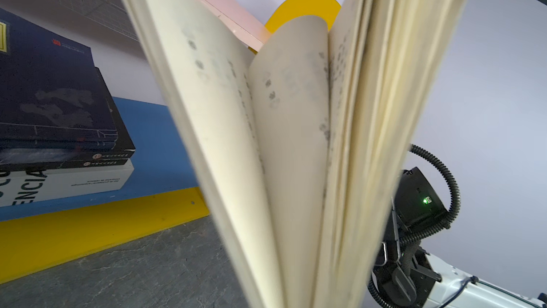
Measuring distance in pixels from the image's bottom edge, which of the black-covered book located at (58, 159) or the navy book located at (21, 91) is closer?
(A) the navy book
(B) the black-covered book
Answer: (B) the black-covered book
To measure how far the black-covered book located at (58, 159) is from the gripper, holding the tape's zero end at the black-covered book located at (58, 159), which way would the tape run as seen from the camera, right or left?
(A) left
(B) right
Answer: (B) right
